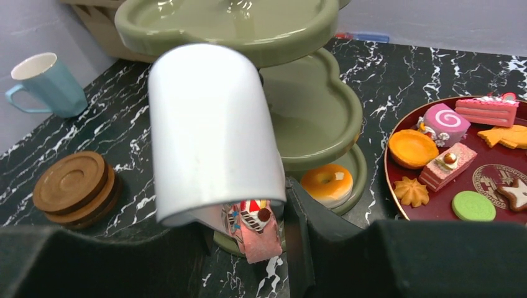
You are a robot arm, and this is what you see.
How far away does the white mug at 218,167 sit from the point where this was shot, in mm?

85 millimetres

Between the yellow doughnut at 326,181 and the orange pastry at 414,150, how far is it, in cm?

13.6 centimetres

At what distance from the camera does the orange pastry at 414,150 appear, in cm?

37.1 centimetres

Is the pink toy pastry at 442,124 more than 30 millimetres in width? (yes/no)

Yes

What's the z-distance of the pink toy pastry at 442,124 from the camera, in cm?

37.9 centimetres

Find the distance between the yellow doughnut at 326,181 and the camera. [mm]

347 millimetres

